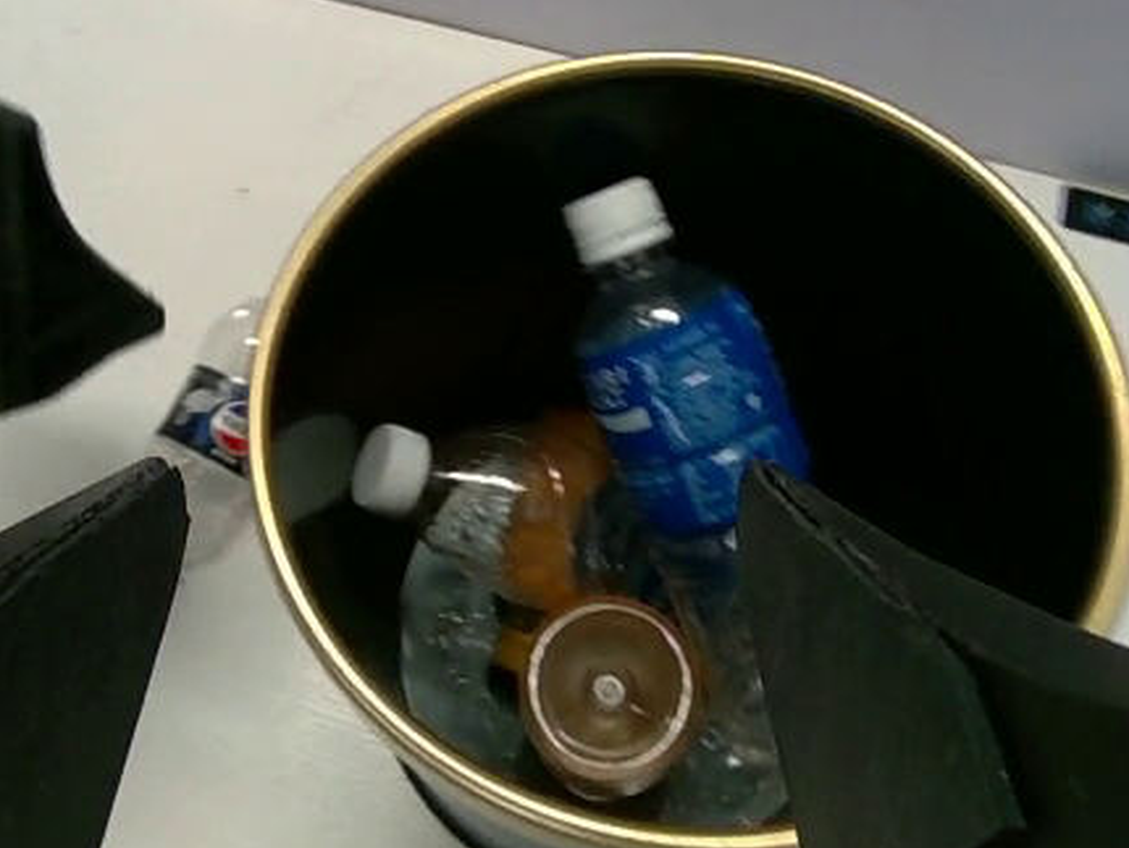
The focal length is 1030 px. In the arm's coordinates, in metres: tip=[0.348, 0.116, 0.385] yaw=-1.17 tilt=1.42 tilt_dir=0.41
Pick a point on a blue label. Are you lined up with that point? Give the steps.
Blue label: pixel (691, 400)
Going straight down, the gripper lands at: (518, 818)
Gap right in the picture ≈ 0.059 m
Gap up in the picture ≈ 0.096 m
Picture right, in the arm's axes = (cos(yaw), sin(yaw)) = (cos(-1.17), sin(-1.17)) = (0.390, -0.921)
Picture up, in the arm's axes = (-sin(yaw), cos(yaw)) = (0.921, 0.390)
Move = gap right × picture right + gap up × picture up = 0.059 × (0.390, -0.921) + 0.096 × (0.921, 0.390) = (0.111, -0.017) m
Goal = tip + move = (0.348, 0.116) + (0.111, -0.017) = (0.459, 0.099) m
Distance to move = √(0.111² + (-0.017)²) = 0.112 m
Lined up (within 0.02 m)? 0.112 ≥ 0.02, so no
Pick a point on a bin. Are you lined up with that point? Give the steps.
Bin: pixel (941, 339)
Going straight down, the gripper lands at: (518, 818)
Gap right in the picture ≈ 0.136 m
Gap up in the picture ≈ 0.108 m
Picture right, in the arm's axes = (cos(yaw), sin(yaw)) = (cos(-1.17), sin(-1.17)) = (0.390, -0.921)
Picture up, in the arm's axes = (-sin(yaw), cos(yaw)) = (0.921, 0.390)
Move = gap right × picture right + gap up × picture up = 0.136 × (0.390, -0.921) + 0.108 × (0.921, 0.390) = (0.153, -0.083) m
Goal = tip + move = (0.348, 0.116) + (0.153, -0.083) = (0.501, 0.033) m
Distance to move = √(0.153² + (-0.083)²) = 0.174 m
Lined up (within 0.02 m)? 0.174 ≥ 0.02, so no
